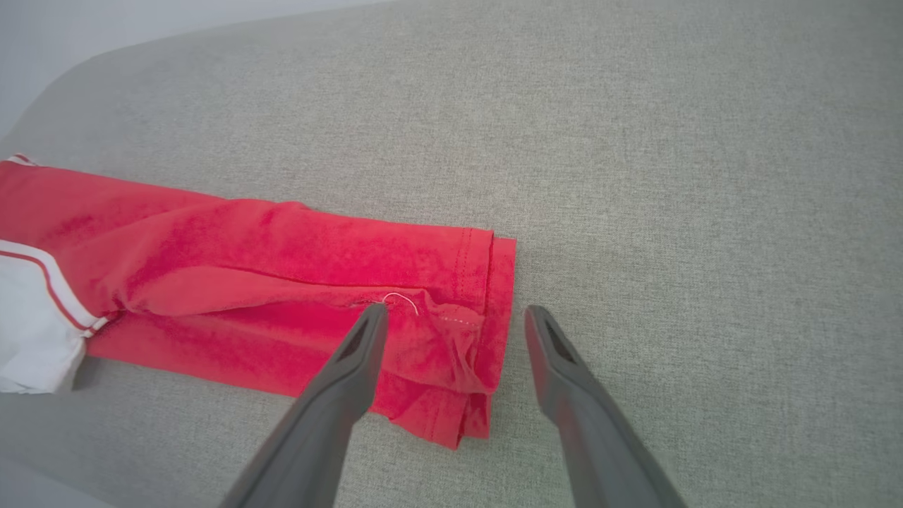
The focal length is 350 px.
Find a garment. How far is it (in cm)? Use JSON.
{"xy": [230, 284], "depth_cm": 20.5}
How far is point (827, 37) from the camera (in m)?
0.246
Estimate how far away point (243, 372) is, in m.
0.208
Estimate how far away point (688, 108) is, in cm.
22.8
